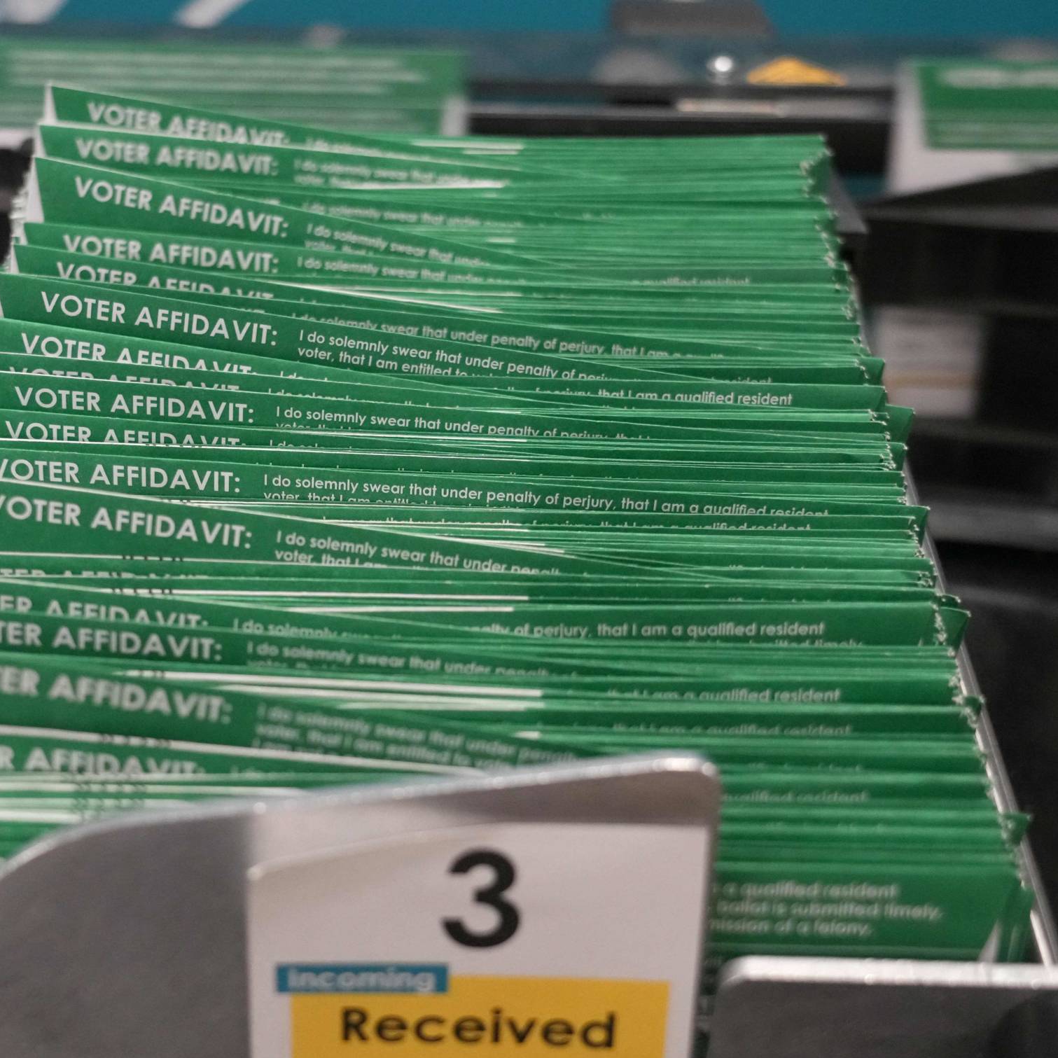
please estimate depth for the yellow 'received' label at (488, 1029)

From the viewpoint of this photo, the yellow 'received' label at (488, 1029) is 50.5 cm away.

